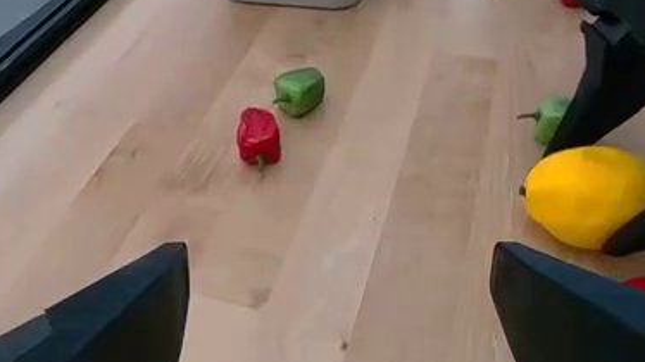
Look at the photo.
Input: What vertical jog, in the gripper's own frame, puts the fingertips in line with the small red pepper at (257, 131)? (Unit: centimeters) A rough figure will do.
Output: 4 down
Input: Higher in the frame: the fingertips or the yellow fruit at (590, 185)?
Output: the yellow fruit at (590, 185)
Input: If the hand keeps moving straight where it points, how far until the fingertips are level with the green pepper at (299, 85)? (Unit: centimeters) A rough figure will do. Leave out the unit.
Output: 28
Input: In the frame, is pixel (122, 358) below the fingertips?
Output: yes
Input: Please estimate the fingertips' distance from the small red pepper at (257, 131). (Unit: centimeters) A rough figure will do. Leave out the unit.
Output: 25
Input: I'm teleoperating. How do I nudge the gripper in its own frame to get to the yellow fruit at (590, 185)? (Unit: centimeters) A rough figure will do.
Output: 14 right, 4 down, 17 forward
